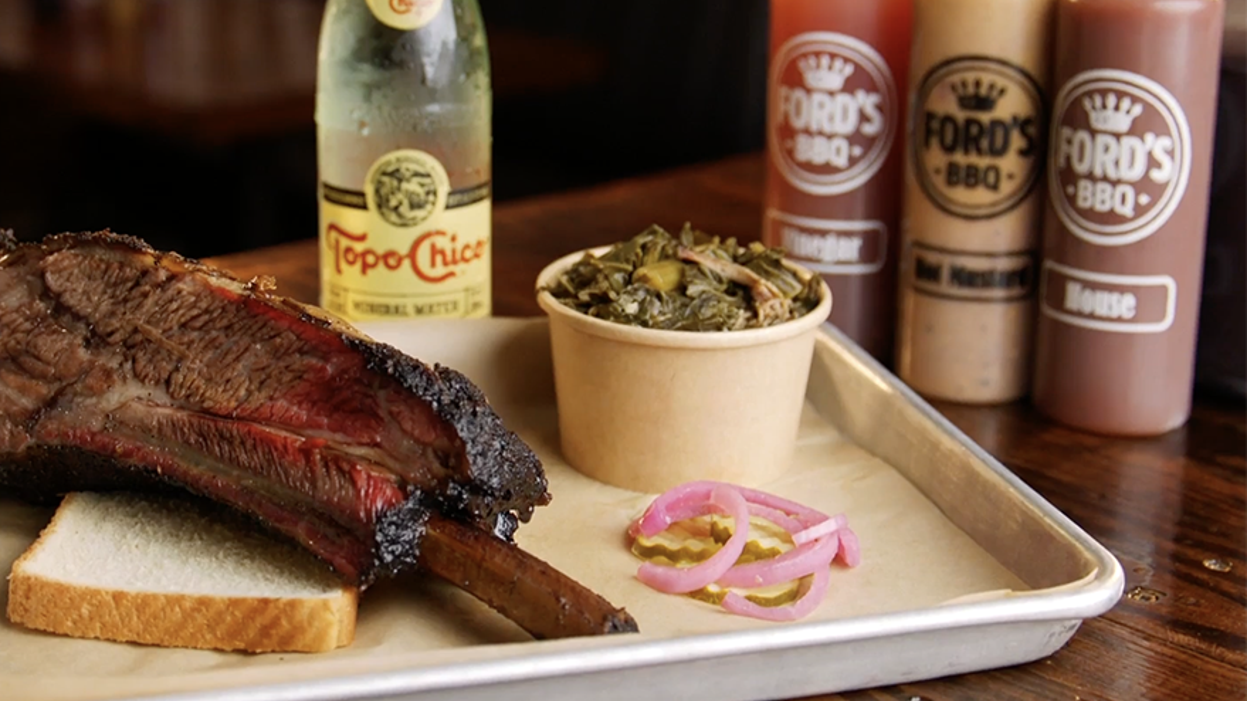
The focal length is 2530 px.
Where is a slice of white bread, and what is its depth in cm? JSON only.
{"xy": [175, 581], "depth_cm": 74.9}
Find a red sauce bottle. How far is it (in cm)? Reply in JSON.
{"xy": [1129, 180], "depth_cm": 88.6}
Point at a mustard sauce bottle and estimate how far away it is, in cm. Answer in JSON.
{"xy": [976, 155], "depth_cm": 92.8}
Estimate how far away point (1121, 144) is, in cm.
88.5
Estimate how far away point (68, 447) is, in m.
0.79
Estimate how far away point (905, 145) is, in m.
0.96
